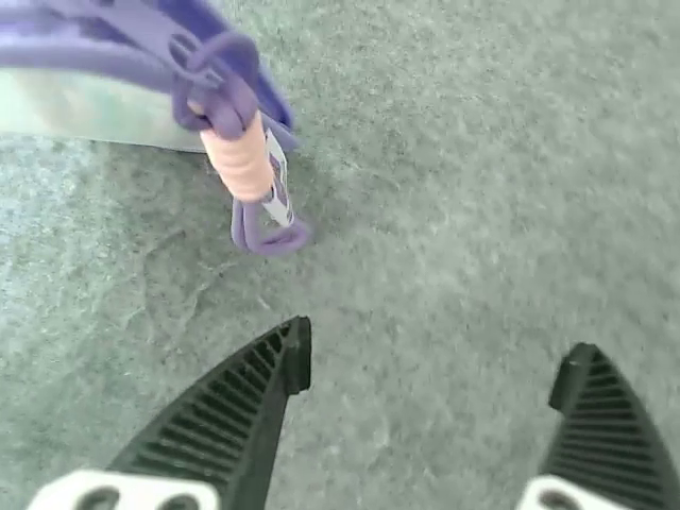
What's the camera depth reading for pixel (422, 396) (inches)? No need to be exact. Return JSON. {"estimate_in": 10}
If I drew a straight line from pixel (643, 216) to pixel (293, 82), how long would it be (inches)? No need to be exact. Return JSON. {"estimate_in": 9}
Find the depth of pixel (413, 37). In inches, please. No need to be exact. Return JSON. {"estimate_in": 12}
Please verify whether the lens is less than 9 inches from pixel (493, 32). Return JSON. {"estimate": false}
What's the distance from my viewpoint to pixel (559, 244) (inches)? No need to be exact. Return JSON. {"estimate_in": 11}
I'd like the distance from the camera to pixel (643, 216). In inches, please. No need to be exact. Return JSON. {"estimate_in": 11}
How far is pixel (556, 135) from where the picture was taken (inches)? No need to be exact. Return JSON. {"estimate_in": 11}
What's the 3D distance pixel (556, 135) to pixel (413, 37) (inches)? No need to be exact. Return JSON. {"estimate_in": 4}
